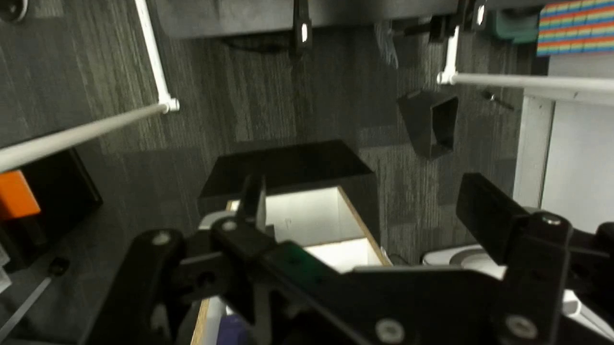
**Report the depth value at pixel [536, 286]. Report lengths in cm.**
~7.8 centimetres

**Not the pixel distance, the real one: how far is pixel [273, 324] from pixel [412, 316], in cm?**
~4.3 centimetres

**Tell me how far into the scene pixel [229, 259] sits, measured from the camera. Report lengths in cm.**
~11.2 centimetres

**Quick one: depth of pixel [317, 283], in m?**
~0.080 metres

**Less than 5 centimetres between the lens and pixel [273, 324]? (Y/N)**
N

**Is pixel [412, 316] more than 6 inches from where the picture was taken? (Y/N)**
N

